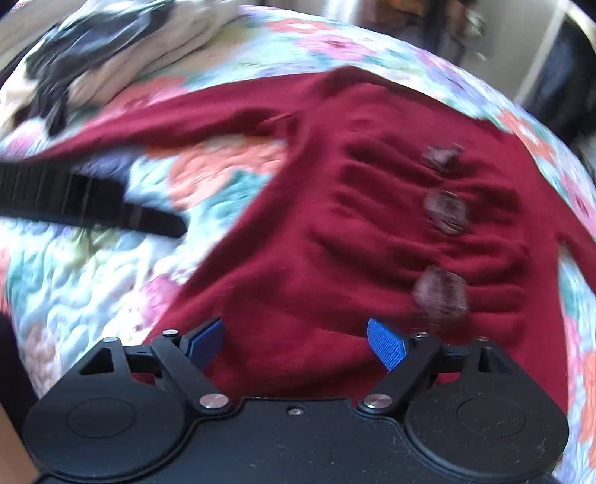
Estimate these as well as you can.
What's the distance from my viewpoint to the spot at (111, 275) in inches? Format: JSON
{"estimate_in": 7.3}
What's the camera's distance to the spot at (472, 350) in inches? Format: JSON
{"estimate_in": 3.0}
Which of the spot at (142, 114) or the spot at (259, 438) is the shorter distance from the camera? Format: JSON
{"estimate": "spot at (259, 438)"}
What is the distance between the spot at (472, 350) and the spot at (111, 275), measured point to point in inches? Format: JSON
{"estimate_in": 9.2}
What distance is the spot at (311, 216) from the camera at in inches? Format: JSON
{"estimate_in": 8.1}
Depth reading at the spot at (259, 369) in inches? Format: JSON
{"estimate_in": 6.2}
